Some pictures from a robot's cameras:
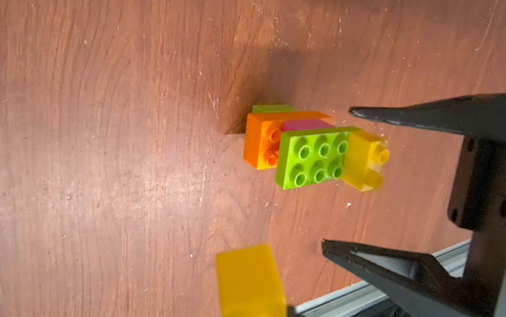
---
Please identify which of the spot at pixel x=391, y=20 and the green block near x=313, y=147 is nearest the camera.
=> the green block near x=313, y=147
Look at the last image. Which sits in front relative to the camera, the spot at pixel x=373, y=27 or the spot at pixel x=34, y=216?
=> the spot at pixel x=34, y=216
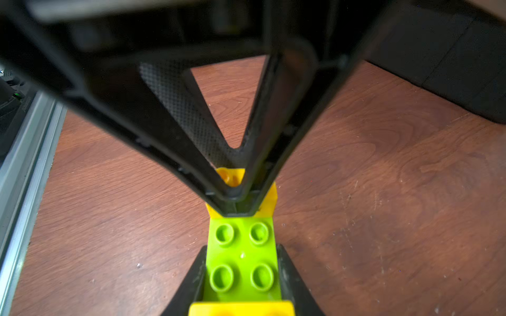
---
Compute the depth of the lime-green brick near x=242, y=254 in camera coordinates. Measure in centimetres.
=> 8.1 cm
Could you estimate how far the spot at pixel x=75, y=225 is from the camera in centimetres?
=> 15.8 cm
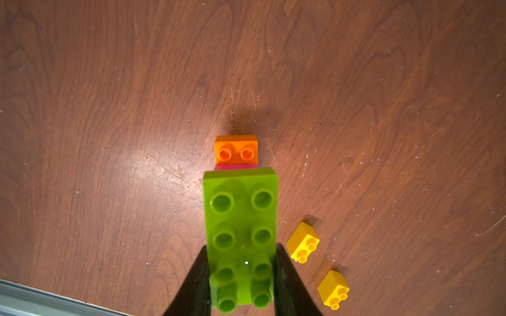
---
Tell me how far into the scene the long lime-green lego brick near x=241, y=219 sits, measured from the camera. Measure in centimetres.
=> 7.6 cm
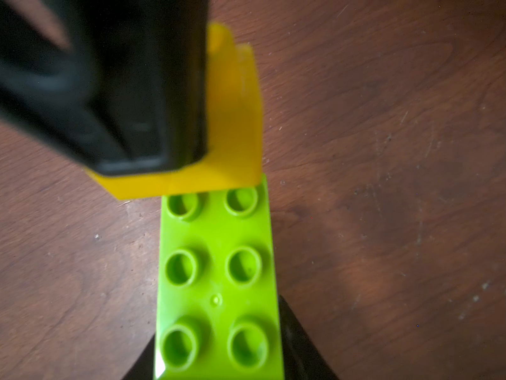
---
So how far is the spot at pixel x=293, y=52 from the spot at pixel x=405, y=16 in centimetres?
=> 7.6 cm
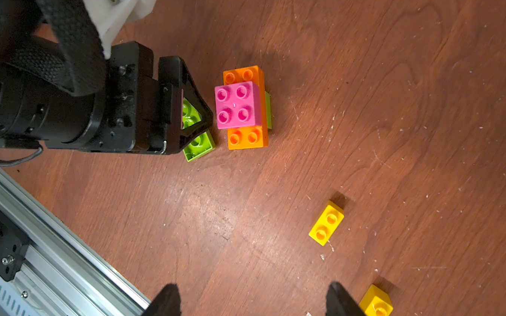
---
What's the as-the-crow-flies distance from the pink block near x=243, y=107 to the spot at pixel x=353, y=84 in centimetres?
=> 10.1 cm
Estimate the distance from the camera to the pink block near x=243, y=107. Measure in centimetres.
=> 19.2 cm
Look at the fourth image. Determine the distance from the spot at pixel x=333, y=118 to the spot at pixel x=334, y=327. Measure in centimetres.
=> 10.4 cm
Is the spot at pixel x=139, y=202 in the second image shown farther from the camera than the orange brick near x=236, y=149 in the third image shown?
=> yes
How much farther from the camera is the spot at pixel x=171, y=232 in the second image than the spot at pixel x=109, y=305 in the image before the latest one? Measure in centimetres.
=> 3.7 cm
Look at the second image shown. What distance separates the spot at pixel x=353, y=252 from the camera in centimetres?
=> 13.1 cm
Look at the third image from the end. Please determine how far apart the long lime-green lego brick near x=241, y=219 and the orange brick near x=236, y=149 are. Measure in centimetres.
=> 6.4 cm
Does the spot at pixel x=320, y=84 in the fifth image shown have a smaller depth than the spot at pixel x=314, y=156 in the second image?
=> no
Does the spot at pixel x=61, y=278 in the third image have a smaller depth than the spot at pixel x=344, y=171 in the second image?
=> no
